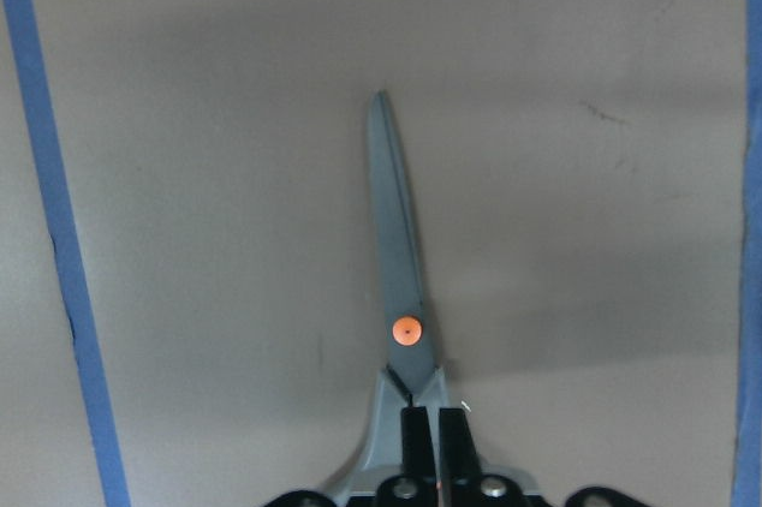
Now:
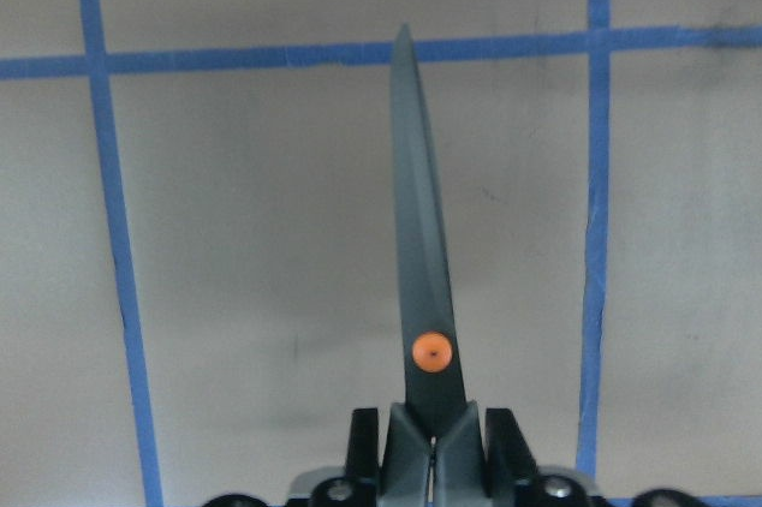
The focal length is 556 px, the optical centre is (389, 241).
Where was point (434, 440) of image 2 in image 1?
moved
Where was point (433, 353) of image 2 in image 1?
moved
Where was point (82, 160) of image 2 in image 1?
out of view
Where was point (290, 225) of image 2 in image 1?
[288, 141]
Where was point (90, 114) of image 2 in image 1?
out of view
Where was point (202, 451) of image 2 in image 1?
[182, 498]
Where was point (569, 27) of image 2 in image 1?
out of view
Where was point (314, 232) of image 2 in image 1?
[327, 150]
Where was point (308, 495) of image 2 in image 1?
on the gripper
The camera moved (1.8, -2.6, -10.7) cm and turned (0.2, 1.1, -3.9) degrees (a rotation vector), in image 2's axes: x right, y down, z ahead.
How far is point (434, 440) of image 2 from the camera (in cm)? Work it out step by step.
Same point in image 1: it moved, so can't triangulate
Depth ≈ 14.5 cm
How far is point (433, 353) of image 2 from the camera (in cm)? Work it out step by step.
Same point in image 1: it moved, so can't triangulate
Depth ≈ 14.6 cm
